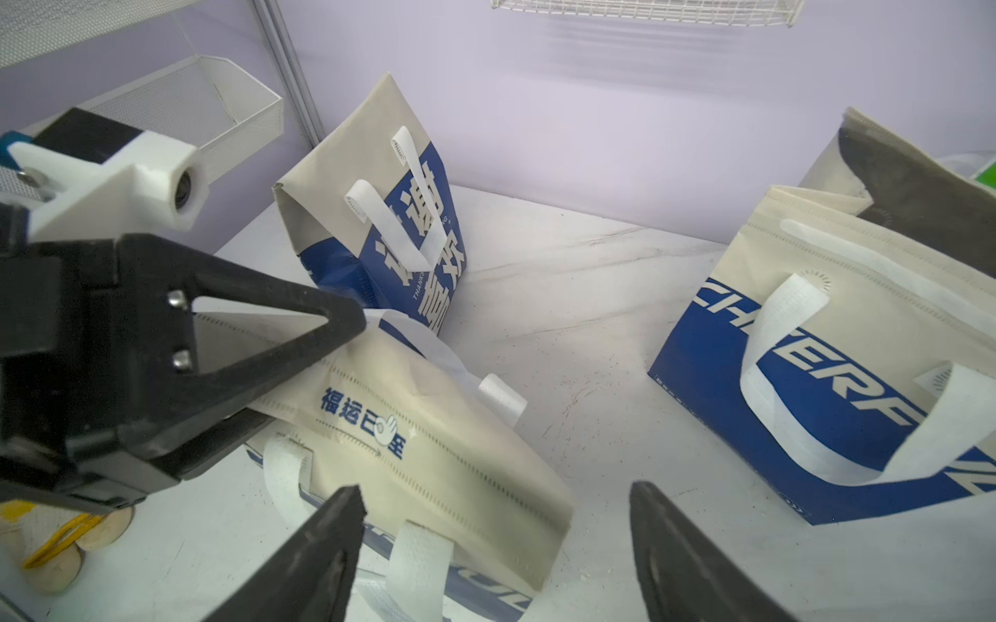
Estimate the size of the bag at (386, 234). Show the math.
Actual span ≈ 23.1 cm
Opposite edges: (326, 137), (441, 323)
Span in pixels = √((441 - 326)² + (323 - 137)²) = 219 px
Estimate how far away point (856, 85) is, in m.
0.411
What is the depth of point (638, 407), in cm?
42.0
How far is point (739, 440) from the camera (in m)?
0.357
